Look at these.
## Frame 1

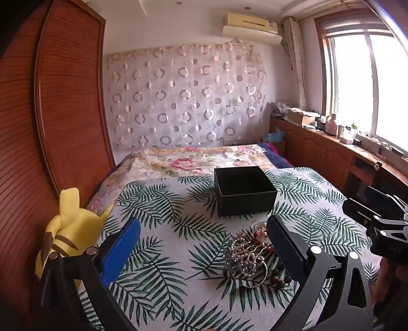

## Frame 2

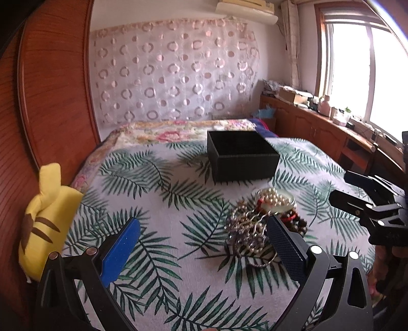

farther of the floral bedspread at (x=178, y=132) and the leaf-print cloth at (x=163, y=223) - the floral bedspread
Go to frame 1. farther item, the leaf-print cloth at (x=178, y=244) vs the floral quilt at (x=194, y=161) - the floral quilt
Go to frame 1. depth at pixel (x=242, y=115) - 2.1 m
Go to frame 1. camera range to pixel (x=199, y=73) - 1.8 m
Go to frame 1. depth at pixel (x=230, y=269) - 0.2 m
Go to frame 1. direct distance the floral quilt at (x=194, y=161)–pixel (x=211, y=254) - 1.1 m
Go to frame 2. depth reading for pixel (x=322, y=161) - 0.4 m
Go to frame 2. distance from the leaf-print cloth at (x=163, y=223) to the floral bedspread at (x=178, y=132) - 1.1 m
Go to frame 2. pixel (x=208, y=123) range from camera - 1.4 m
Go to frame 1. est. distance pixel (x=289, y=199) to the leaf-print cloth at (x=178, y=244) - 0.3 m
